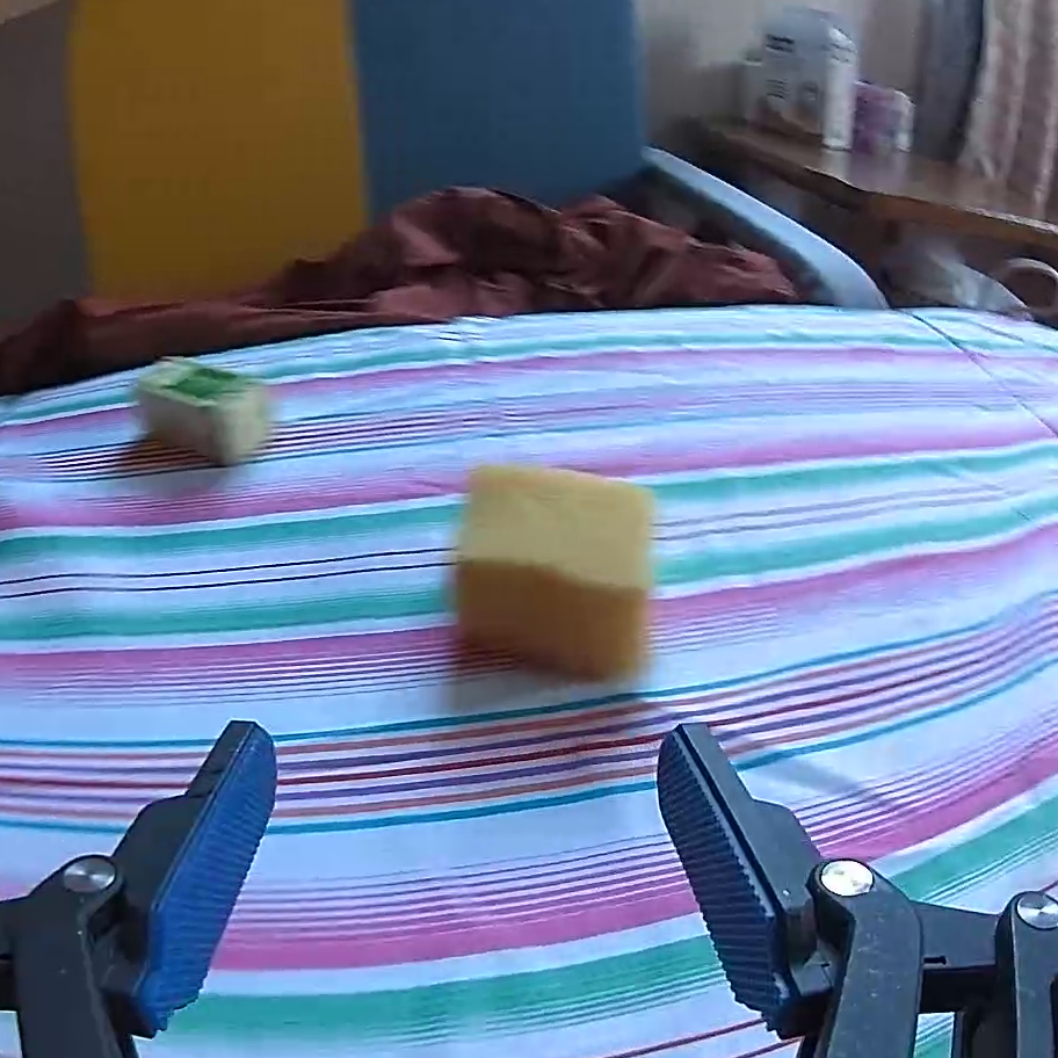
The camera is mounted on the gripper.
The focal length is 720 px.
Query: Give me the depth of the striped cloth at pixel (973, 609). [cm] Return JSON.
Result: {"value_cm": 21.8}
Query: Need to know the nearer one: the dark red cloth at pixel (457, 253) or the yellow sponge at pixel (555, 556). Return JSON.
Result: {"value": "yellow sponge"}
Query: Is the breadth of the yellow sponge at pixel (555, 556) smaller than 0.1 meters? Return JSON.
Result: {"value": true}
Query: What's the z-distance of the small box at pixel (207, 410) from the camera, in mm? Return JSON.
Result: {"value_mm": 293}
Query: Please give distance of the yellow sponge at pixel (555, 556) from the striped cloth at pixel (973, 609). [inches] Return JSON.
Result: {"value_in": 6.6}
